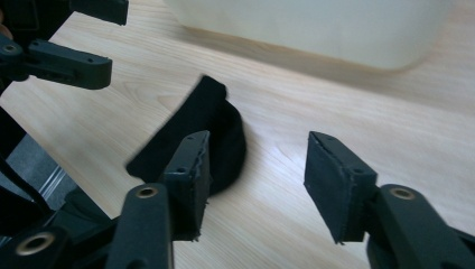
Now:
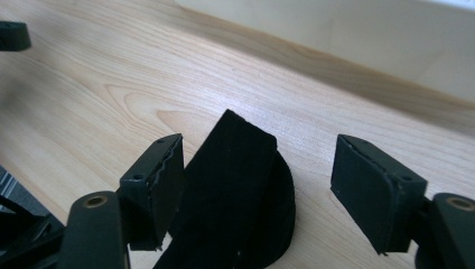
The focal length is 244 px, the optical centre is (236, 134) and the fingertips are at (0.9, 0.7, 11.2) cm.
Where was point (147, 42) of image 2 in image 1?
[157, 51]
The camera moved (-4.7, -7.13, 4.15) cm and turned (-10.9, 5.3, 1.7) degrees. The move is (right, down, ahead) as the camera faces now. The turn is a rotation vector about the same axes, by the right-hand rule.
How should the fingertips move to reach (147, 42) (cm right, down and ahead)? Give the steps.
Match in image 1: (157, 51)
Lens distortion: small
With the camera's turn undone = (157, 51) rotated by (10.9, -5.3, -1.7) degrees = (119, -6)
Disparity in y = -6 − 42 = -48 px
Pixels from centre = -6 − 134 = -140 px
Depth = (focal length × move down − pixels from centre × move ahead) / disparity = (244 × (-7.13) − (-140) × 4.15) / (-48) = (-1739.72 − (-581)) / (-48) = -1158.72 / (-48) = 24.1 cm
Right of the camera = (x − centre x) × depth / focal length = (147 − 236) × 24.1 / 244 = -8.8 cm
Down from the camera = (y − centre y) × depth / focal length = (42 − 134) × 24.1 / 244 = -9.1 cm
From the fingertips = (right, down, depth) − fingertips = (-8.8, -9.1, 24.1) − (0.9, 0.7, 11.2) = (-9.7, -9.8, 12.9) cm
Between the fingers? no
